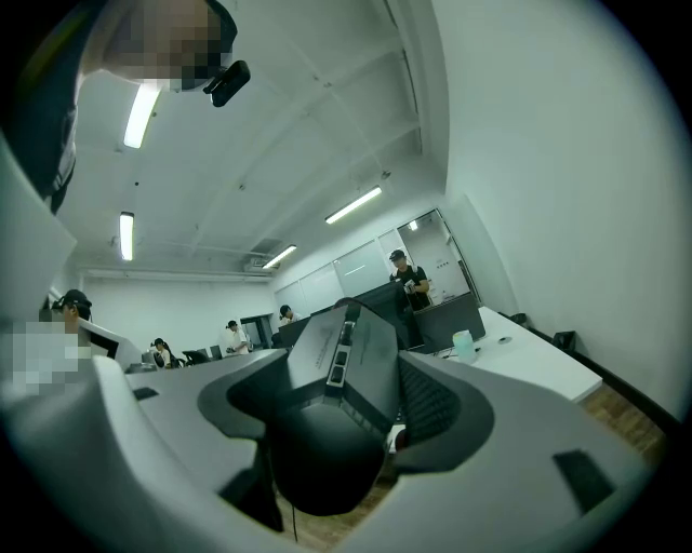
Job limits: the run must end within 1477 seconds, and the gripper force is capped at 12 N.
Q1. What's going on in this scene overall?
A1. A fisheye camera looks past a gripper into a white-walled office with bright ceiling lights. A dark device is in the foreground, and several people, some wearing caps, are around the desks in the background.

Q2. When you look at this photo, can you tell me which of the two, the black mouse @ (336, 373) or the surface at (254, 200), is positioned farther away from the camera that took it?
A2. surface at (254, 200)

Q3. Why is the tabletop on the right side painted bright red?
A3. The tabletop on the right is white, not red.

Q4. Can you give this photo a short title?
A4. Gripper view of a busy office

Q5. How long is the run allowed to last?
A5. 1477 seconds

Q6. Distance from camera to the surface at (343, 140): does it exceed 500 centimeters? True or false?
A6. false

